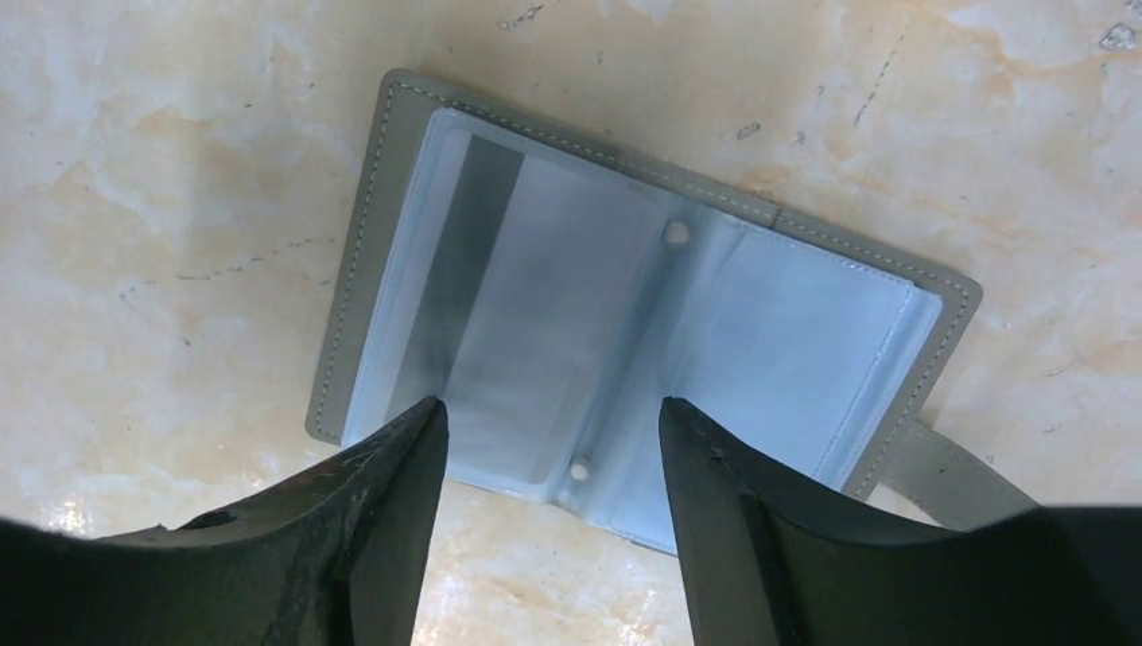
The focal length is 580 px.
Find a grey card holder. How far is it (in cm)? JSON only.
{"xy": [573, 285], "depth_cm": 15.6}
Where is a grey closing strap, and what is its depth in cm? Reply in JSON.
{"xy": [933, 471], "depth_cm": 16.9}
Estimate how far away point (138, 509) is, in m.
0.189
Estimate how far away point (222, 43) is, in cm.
14.6
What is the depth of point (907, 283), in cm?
15.1
